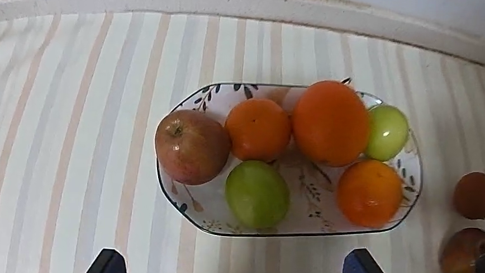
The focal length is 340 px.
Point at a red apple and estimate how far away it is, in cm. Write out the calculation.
Position in the image: (192, 147)
Endpoints: (156, 131), (225, 164)
Apparent span = √((225 − 156)² + (164 − 131)²) = 76 px
Actual span ≈ 6.5 cm
Distance = focal length × actual span / apparent span = 340 × 6.5 / 76 = 29.1 cm
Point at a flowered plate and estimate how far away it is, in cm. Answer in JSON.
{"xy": [314, 213], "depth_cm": 32.5}
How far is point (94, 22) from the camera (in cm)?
40.9
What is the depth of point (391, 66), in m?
0.417
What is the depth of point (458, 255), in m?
0.289
